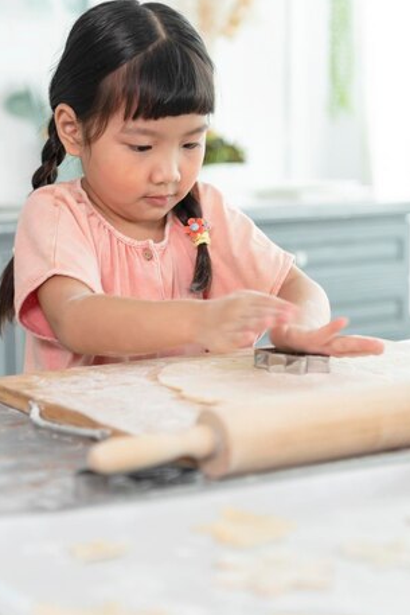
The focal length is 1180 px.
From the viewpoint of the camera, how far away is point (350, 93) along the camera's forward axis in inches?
156

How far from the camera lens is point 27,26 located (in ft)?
11.4

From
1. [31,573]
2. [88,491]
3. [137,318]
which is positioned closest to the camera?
[31,573]

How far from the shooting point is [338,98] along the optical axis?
13.0 ft

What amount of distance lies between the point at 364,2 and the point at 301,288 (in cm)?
244

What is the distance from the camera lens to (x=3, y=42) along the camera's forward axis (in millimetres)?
3429

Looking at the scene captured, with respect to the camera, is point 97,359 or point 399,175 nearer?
point 97,359

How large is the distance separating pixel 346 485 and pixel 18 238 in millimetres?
839

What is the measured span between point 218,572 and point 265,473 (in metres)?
0.24

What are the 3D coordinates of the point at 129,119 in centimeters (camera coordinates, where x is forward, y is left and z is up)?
(150, 10, 24)

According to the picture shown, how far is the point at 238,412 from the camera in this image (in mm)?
896

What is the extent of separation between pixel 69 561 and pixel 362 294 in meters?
2.75

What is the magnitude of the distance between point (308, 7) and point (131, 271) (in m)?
2.65

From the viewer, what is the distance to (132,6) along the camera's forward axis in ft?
5.10

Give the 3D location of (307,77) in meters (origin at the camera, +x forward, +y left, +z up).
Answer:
(4.06, -0.35, 0.79)

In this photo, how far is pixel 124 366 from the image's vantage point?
50.8 inches

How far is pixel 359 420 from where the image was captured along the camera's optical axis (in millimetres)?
950

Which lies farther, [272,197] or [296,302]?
[272,197]

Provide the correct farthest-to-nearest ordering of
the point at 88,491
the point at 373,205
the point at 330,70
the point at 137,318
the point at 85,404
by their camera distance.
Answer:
the point at 330,70, the point at 373,205, the point at 137,318, the point at 85,404, the point at 88,491

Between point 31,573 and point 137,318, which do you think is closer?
point 31,573

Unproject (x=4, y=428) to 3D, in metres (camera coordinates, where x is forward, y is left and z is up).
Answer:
(1.08, 0.18, -0.11)

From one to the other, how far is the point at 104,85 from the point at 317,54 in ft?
8.70

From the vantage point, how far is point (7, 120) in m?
3.45
